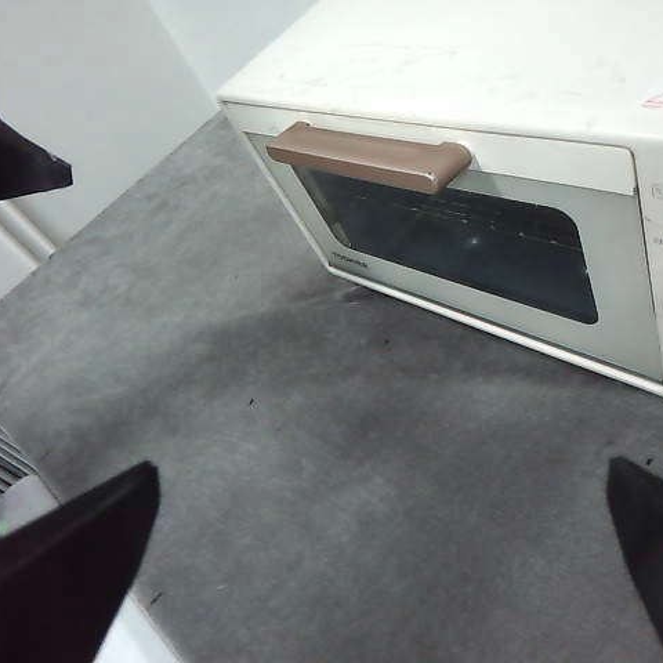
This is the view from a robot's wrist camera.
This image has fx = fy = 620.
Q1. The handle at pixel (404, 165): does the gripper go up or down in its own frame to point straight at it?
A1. up

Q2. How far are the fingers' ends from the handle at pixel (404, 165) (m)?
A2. 0.210

